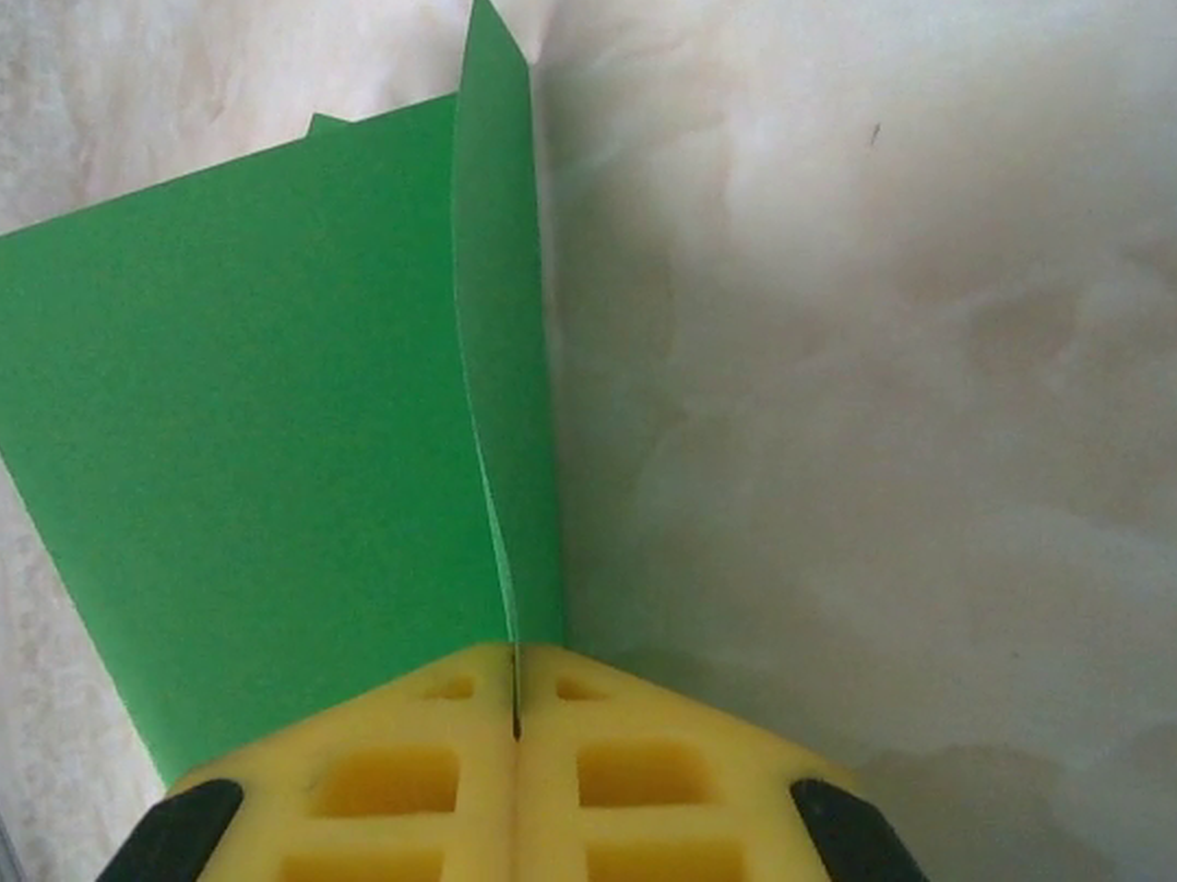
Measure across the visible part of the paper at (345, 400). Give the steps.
Actual size: about 7.0 cm
Endpoints: (46, 544), (538, 308)
Size in the image = sqrt((538 - 46)^2 + (544 - 308)^2) = 546 px
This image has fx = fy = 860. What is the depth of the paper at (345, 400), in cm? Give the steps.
Depth = focal length * actual size / size in the image = 860 * 7.0 / 546 = 11.0 cm
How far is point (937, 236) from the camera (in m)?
0.079
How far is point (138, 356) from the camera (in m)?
0.106
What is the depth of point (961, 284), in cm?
7.8
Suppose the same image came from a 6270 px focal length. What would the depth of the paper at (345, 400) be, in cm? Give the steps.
Depth = focal length * actual size / size in the image = 6270 * 7.0 / 546 = 80.4 cm
